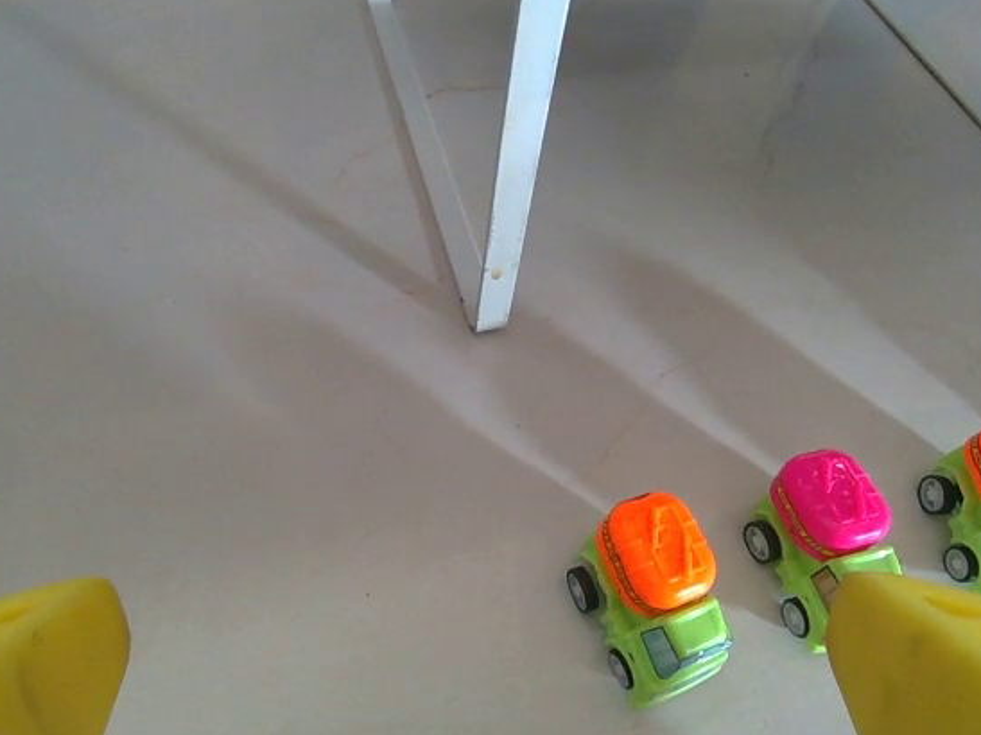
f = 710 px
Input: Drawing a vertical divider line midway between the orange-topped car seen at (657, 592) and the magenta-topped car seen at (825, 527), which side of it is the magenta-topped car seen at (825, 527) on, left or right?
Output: right
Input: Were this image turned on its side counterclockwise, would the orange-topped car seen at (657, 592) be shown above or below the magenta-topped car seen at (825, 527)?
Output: below
